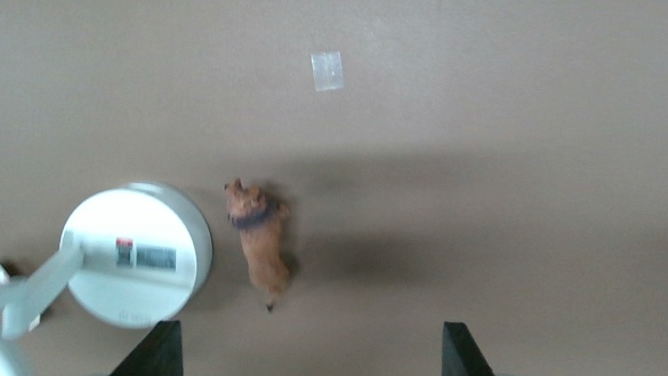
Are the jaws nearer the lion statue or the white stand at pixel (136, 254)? The lion statue.
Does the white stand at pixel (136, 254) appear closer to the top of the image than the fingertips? Yes.
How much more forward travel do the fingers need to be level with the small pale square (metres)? 0.208 m.
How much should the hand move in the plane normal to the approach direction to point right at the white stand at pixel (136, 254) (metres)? 0.162 m to the left, then 0.031 m down.
